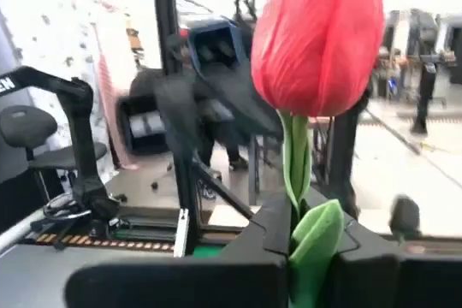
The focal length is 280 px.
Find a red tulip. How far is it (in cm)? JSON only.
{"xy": [318, 37], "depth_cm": 7.7}
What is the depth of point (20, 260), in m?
1.894
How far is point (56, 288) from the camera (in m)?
1.660
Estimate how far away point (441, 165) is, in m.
3.358
